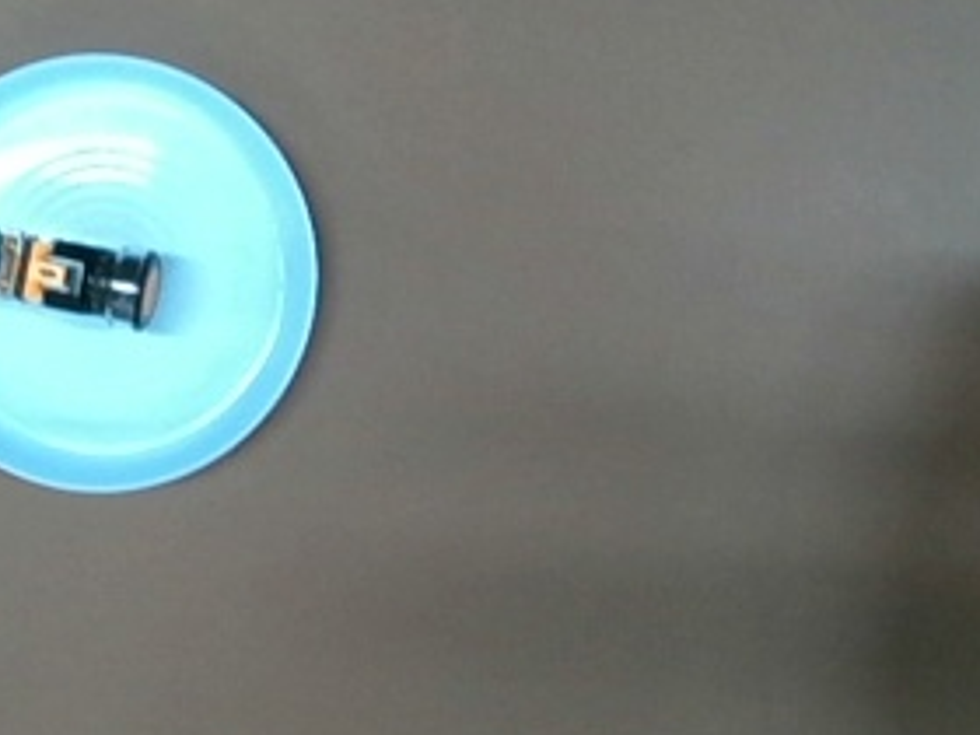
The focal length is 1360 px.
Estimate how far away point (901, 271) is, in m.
0.600
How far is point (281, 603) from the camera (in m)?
0.607
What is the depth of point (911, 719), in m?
0.613
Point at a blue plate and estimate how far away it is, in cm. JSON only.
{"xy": [222, 365], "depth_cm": 59.3}
